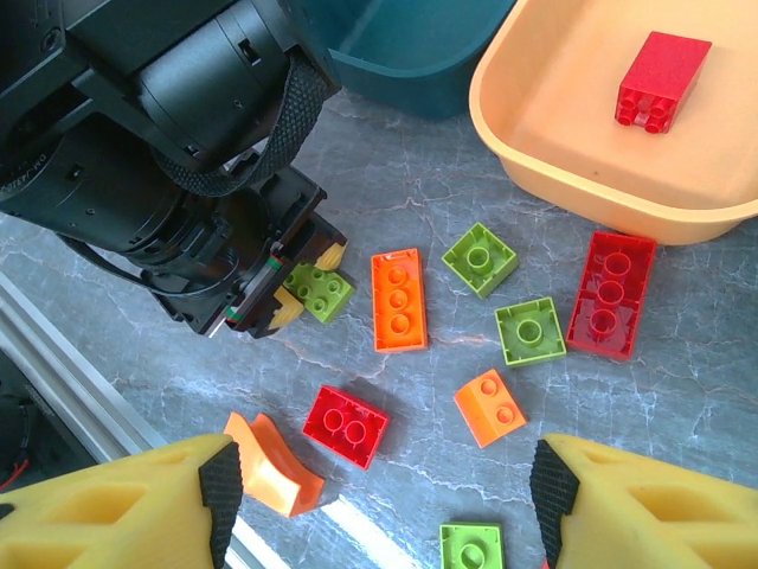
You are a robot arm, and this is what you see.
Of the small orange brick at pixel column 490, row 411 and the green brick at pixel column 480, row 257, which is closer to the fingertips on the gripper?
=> The small orange brick.
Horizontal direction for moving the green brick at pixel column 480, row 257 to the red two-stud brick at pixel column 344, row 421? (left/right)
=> Left.
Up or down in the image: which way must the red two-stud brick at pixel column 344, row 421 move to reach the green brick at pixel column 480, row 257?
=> Up.
